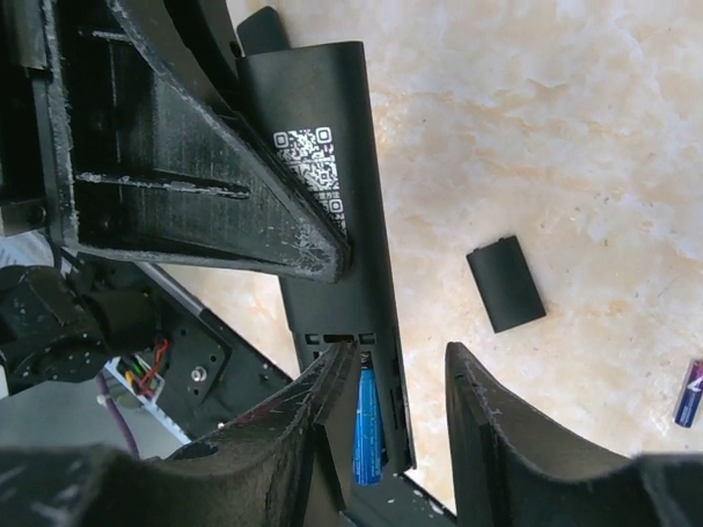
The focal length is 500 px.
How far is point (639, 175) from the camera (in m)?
0.329
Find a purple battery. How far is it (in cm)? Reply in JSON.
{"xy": [698, 371], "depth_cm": 32.3}
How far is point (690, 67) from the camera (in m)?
0.312
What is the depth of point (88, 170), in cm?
14.3
